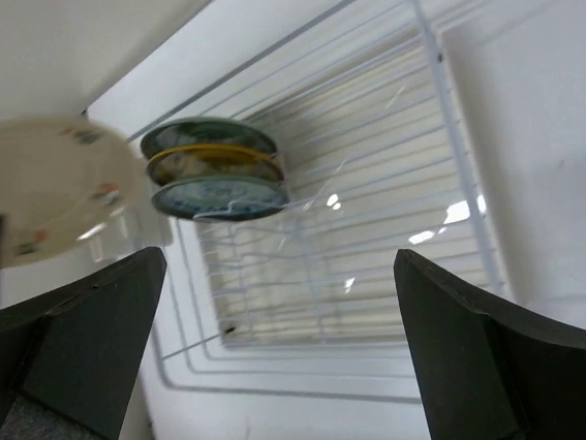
(1) Which is nearer in depth, the cream plate at (42, 189) or the white ribbed insert at (367, 220)?
1) the cream plate 2) the white ribbed insert
Solution: 1) the cream plate
(2) What is the distance between the camera and the spot at pixel (550, 167)?
1) 137.3 centimeters 2) 69.4 centimeters 3) 35.0 centimeters
Solution: 3) 35.0 centimeters
(3) What is the depth value of the spot at pixel (461, 291)?
1) 10.0 centimeters 2) 5.7 centimeters
Solution: 1) 10.0 centimeters
(4) Estimate the camera's range to the standing plates at (217, 168).
1) 40.1 centimeters 2) 76.7 centimeters 3) 11.0 centimeters 4) 21.0 centimeters
Solution: 1) 40.1 centimeters
